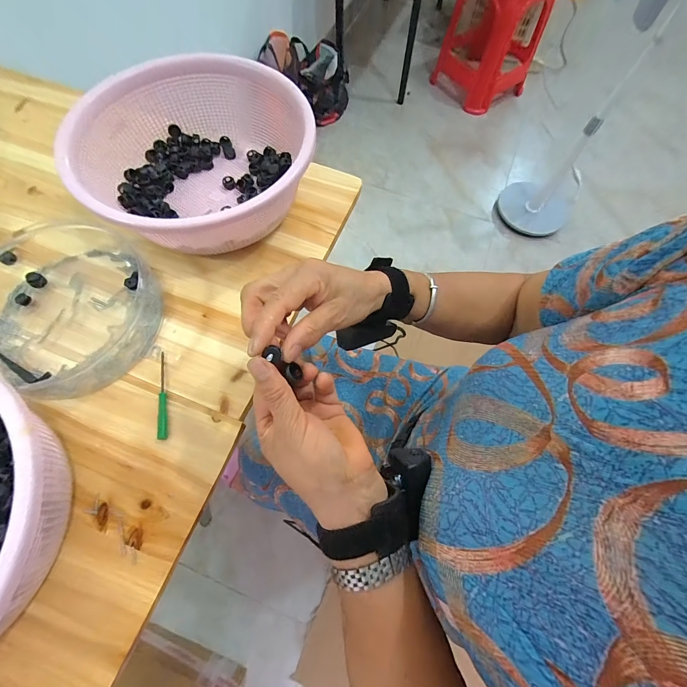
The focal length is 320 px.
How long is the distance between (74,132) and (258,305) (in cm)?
30.5

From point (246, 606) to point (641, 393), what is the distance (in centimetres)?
114.9

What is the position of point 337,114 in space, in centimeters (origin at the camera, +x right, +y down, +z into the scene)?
(-3.3, -120.2, 170.1)

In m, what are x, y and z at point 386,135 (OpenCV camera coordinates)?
(0.223, -1.074, 1.679)

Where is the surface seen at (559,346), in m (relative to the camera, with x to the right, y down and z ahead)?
(0.153, 0.002, 0.230)

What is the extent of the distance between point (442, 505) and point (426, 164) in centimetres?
174.9

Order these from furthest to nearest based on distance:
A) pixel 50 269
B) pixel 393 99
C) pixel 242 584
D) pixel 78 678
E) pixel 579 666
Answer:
pixel 393 99 → pixel 242 584 → pixel 50 269 → pixel 78 678 → pixel 579 666

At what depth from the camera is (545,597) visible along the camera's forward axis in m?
0.152

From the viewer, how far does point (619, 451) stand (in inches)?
6.10

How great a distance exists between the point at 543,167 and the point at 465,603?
6.634 ft

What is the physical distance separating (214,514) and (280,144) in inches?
40.11

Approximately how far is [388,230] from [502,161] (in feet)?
2.605

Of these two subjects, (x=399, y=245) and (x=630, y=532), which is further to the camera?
(x=399, y=245)

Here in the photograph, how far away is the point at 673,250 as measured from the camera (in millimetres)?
207

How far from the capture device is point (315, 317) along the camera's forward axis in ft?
0.850

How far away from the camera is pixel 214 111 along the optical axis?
1.515 feet

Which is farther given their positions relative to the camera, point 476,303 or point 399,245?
point 399,245

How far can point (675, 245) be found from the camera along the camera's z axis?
0.680 ft

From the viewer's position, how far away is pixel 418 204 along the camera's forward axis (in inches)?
59.46

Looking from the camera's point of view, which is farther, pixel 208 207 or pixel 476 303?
pixel 208 207

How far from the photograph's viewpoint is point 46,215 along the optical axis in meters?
0.445

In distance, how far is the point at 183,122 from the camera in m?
0.466

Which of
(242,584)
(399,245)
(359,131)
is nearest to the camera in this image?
(242,584)
